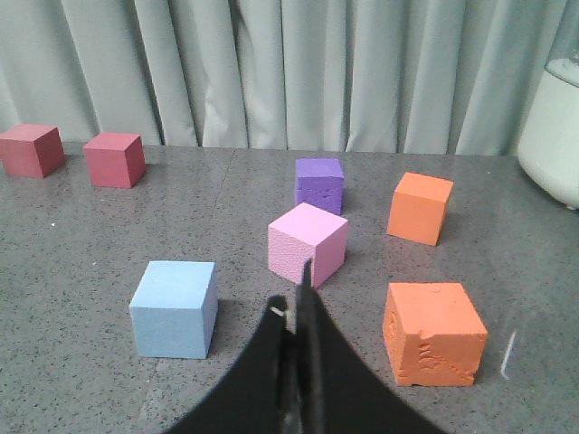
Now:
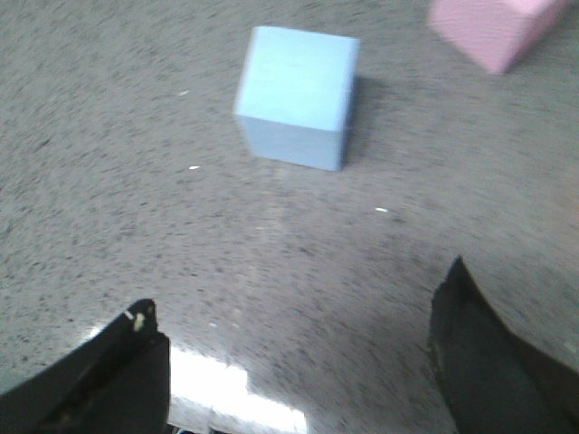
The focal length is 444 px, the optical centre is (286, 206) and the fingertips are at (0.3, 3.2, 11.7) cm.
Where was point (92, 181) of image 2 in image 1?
out of view
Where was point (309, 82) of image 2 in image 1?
[183, 285]
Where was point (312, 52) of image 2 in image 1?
[186, 271]
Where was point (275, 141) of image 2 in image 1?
[157, 331]
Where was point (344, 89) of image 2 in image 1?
[206, 287]
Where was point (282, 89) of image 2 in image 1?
[164, 290]
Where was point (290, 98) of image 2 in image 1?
[169, 294]
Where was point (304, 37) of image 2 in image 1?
[181, 264]
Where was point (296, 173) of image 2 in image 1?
[173, 364]
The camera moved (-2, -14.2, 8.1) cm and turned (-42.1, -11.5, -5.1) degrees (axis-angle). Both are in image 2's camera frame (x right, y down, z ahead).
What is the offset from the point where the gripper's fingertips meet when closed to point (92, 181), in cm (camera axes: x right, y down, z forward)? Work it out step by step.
Match in image 1: out of view, so can't triangulate
Depth by eye: about 30.4 cm
Right of the camera: about -13.1 cm
Down from the camera: about -1.7 cm
From the fingertips = (right, down, depth) - fingertips = (-13.1, -1.7, 30.4) - (0.3, 3.2, 11.7) = (-13.4, -4.9, 18.7) cm
Between the fingers? no
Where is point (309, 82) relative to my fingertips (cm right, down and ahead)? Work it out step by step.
Match in image 1: (183, 285)
Lens distortion: small
Without the rotation = (183, 285) rotated by (42.1, 11.5, 5.1) degrees = (278, -77)
Parallax in y = -77 - 82 = -159 px
Pixels from centre = -77 - 206 = -283 px
Depth = (focal length * move down - pixels from centre * move ahead) / parallax = (444 * (-14.2) - (-283) * 8.1) / (-159) = (-6304.8 - (-2292.3)) / (-159) = -4012.5 / (-159) = 25.2 cm
Right of the camera = (x - centre x) * depth / focal length = (309 - 286) * 25.2 / 444 = 1.3 cm
Down from the camera = (y - centre y) * depth / focal length = (82 - 206) * 25.2 / 444 = -7.0 cm
From the fingertips = (right, down, depth) - fingertips = (1.3, -7.0, 25.2) - (0.3, 3.2, 11.7) = (1.0, -10.2, 13.5) cm
Between the fingers? no
